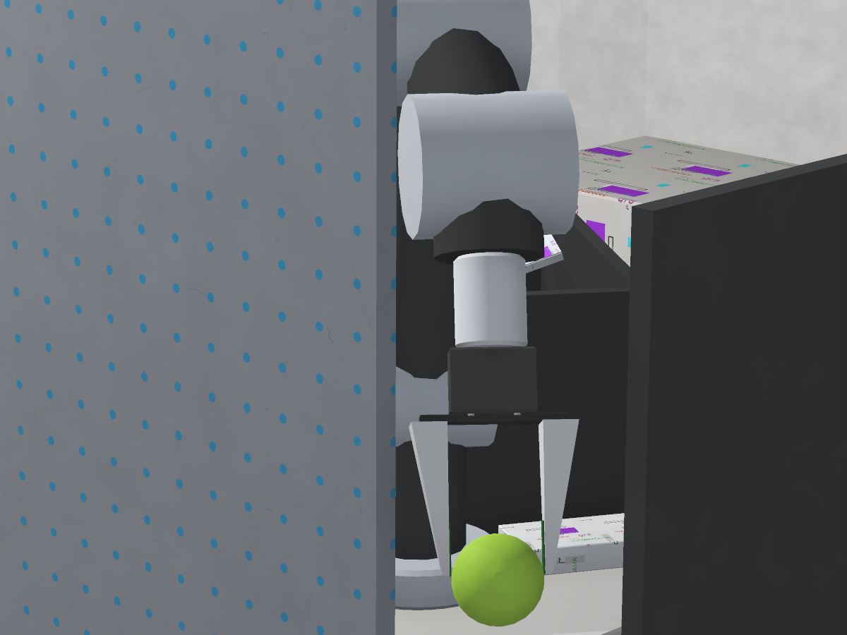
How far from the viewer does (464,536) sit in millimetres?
2493

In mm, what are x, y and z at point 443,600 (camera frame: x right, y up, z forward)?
(17, -234, 2446)

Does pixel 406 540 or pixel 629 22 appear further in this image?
pixel 629 22

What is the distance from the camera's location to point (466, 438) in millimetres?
2446

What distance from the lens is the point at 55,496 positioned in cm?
242.5

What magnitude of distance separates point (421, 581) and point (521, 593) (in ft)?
1.04

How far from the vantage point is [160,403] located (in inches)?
90.84

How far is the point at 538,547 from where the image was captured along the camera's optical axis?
8.291 feet

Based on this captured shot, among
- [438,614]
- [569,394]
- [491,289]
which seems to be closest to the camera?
[491,289]

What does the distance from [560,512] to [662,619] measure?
0.12 meters

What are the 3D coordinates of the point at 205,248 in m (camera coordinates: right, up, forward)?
(-0.164, 0.052, 2.235)

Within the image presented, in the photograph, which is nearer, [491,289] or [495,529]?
[491,289]

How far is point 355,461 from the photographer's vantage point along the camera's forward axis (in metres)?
2.16

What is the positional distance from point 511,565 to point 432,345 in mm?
314

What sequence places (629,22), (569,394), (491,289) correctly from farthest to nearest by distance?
(629,22) → (569,394) → (491,289)

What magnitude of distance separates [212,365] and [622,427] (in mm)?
502

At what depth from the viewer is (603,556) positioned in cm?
254.2

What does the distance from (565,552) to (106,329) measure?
45.9 centimetres

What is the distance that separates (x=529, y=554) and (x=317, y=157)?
1.067 ft

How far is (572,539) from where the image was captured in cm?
254.7

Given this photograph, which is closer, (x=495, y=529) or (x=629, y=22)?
(x=495, y=529)

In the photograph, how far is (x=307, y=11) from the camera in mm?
2109

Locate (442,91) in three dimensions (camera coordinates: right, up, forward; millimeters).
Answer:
(14, 168, 2204)
